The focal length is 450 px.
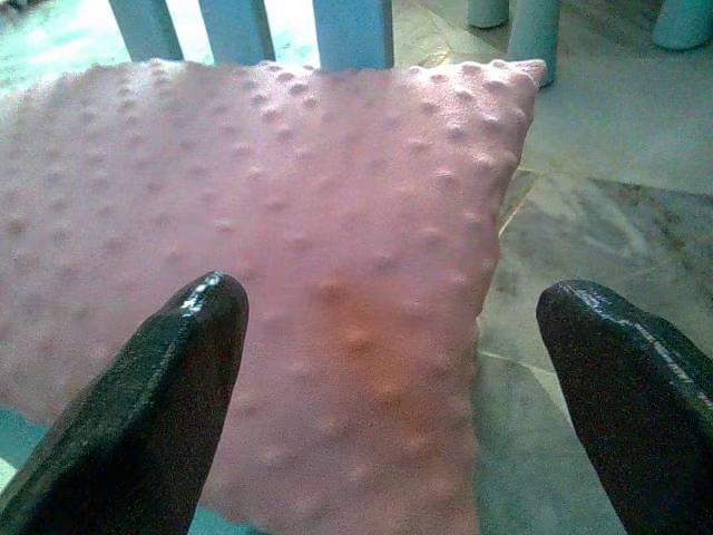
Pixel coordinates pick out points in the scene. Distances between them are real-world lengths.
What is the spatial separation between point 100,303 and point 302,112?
0.116 metres

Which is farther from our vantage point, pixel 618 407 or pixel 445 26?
pixel 445 26

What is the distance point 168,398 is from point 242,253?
97 millimetres

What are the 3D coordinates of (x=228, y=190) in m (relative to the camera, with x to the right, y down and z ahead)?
(-0.050, -0.029, 0.177)

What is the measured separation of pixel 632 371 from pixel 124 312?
14.7 cm

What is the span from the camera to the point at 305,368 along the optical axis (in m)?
0.135

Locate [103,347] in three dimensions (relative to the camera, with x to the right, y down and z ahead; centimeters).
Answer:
(-8.4, 2.7, 15.1)

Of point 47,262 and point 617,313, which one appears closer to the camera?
point 617,313

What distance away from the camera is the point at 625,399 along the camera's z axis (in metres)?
0.073

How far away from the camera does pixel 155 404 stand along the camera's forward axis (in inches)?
2.39

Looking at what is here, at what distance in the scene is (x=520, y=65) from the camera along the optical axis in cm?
23.1

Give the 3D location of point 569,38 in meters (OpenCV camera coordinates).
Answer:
(0.422, -0.449, 0.893)

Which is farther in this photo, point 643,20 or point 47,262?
point 643,20

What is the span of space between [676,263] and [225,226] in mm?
586

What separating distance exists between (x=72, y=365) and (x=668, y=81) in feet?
3.153

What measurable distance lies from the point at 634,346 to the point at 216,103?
209 mm

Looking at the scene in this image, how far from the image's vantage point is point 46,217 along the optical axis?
0.602 feet

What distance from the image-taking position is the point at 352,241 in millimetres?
157

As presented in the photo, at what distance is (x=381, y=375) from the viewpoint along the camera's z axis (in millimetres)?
134

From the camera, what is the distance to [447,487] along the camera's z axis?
0.126 metres

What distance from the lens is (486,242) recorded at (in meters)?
0.157

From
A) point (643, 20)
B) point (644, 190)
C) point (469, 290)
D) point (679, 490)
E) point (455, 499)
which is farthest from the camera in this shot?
point (643, 20)

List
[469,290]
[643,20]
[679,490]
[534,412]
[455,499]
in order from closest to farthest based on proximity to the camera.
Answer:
1. [679,490]
2. [455,499]
3. [469,290]
4. [534,412]
5. [643,20]
